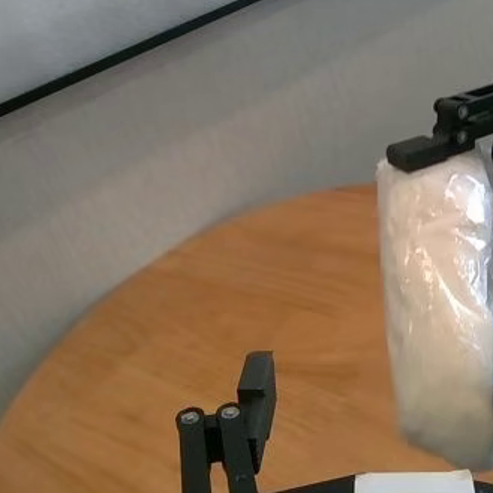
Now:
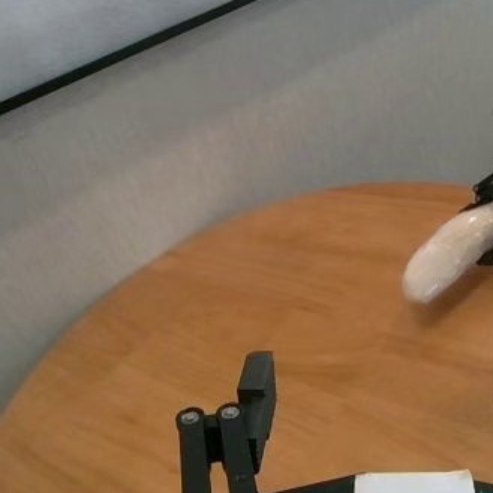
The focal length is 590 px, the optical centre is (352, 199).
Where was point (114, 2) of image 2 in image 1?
[118, 2]
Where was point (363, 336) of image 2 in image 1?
[365, 336]
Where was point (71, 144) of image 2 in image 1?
[74, 144]
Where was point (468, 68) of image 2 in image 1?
[470, 68]
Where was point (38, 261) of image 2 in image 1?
[41, 260]
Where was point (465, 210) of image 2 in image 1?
moved
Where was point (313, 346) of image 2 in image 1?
[316, 346]
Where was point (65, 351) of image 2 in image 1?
[68, 350]
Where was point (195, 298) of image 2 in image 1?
[198, 298]
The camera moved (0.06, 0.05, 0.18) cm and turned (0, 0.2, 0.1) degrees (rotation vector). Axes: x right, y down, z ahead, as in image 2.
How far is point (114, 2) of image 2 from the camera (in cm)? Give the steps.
Match in image 1: (118, 2)
Lens distortion: small
Without the rotation = (118, 2) rotated by (0, -0.2, -0.1) degrees = (115, 2)
Shift in x = 115 - 114 = 1 px, too small to triangulate
Depth: about 60.5 cm
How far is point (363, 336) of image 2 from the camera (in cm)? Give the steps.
Match in image 1: (365, 336)
Lens distortion: small
Without the rotation = (365, 336) rotated by (0, -0.2, -0.1) degrees = (363, 336)
Shift in x = 363 - 363 = 0 px, too small to triangulate
Depth: about 53.1 cm
